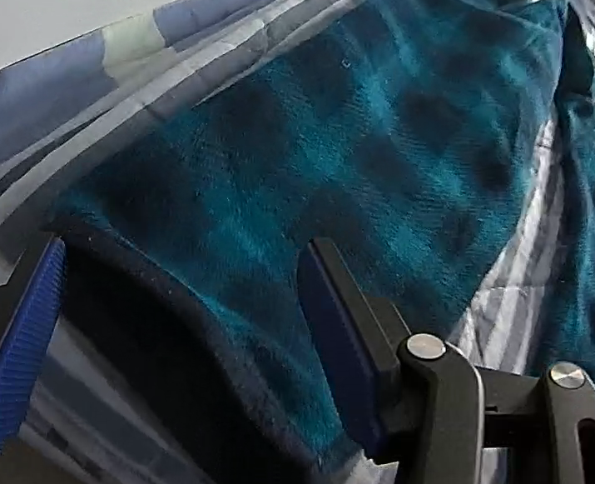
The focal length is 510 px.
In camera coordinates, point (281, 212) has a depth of 7.3 inches.
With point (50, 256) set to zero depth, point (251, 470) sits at 1.7 inches.
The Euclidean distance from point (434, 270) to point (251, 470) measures 4.5 inches.
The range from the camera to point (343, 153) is 8.4 inches.
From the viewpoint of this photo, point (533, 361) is 9.8 inches away.
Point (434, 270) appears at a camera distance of 8.5 inches.
